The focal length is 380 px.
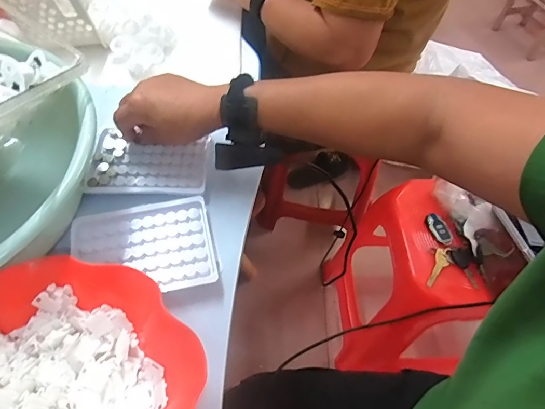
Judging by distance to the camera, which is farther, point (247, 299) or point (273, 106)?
point (247, 299)

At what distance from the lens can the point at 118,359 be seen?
0.304 metres

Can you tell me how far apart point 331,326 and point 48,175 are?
0.806 meters

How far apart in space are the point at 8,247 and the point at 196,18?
0.575 metres

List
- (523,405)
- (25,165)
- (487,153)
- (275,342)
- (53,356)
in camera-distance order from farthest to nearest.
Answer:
(275,342) → (25,165) → (53,356) → (487,153) → (523,405)

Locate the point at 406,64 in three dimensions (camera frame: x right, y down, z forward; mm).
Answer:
(246, -257, 705)

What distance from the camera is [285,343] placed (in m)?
1.088

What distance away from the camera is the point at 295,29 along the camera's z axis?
60.6 centimetres

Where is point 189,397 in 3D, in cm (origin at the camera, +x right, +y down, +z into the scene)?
(-5.6, 13.1, 26.0)

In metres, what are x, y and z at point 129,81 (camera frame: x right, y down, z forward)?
(-0.222, -0.191, 0.594)

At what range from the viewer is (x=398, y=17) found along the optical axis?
2.038 feet

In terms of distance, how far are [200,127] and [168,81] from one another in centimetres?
6.3

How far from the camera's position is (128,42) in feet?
2.015

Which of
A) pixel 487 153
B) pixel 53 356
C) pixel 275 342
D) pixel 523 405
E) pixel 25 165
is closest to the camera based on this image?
pixel 523 405

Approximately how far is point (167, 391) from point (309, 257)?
922mm

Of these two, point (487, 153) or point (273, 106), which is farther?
point (273, 106)

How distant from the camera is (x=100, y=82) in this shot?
599mm

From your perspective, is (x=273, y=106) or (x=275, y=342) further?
(x=275, y=342)

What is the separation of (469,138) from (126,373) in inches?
12.33

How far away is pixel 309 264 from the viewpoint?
117.9 cm

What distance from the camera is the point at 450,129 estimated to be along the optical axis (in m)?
0.285

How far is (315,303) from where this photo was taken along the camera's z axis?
1141mm

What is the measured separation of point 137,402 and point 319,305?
895mm
